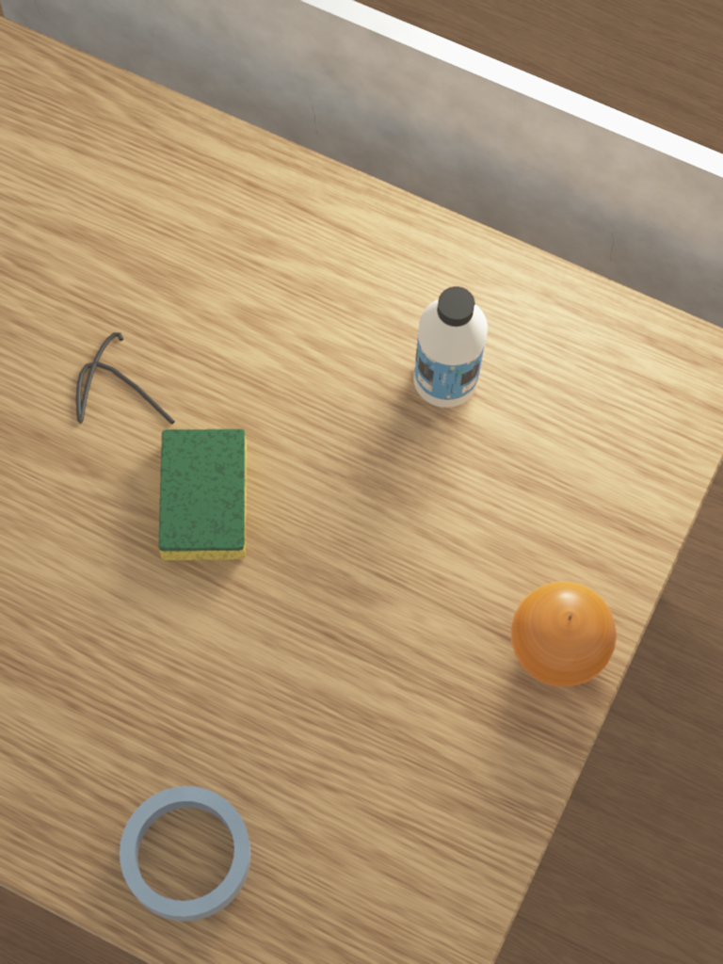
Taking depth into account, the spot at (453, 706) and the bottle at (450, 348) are 29 cm apart.
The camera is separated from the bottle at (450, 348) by 140 cm.
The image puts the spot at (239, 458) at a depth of 144 cm.
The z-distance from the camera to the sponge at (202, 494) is 143 cm.
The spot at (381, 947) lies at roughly 132 cm from the camera.
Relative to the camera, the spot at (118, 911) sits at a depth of 132 cm.
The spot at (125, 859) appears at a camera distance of 132 cm.
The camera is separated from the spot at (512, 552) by 144 cm.
